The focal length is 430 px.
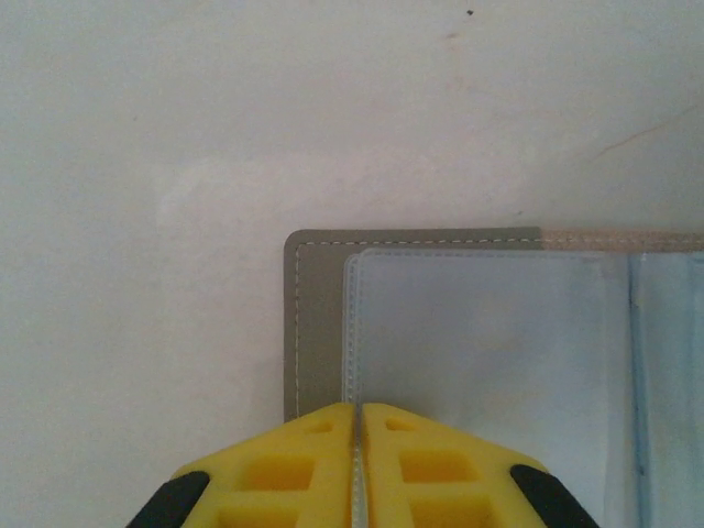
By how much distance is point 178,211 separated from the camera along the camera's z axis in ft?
0.34

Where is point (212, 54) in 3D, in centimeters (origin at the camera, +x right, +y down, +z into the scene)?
(-3.4, -5.0, 10.3)

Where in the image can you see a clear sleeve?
(473, 352)

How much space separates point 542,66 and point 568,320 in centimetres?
6.0

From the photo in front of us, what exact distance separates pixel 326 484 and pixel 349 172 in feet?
0.22

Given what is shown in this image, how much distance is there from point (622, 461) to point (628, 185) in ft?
0.21

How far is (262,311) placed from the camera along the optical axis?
0.10m

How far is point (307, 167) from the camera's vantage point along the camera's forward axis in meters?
0.10

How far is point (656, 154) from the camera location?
100 mm

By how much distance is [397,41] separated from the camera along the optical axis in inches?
4.02

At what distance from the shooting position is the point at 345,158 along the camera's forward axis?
0.10 metres

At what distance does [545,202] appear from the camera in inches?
3.97

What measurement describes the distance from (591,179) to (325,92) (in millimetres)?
66

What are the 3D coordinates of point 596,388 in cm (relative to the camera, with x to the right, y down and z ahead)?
(5.7, 2.9, 10.0)

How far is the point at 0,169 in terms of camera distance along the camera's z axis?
10.4 cm
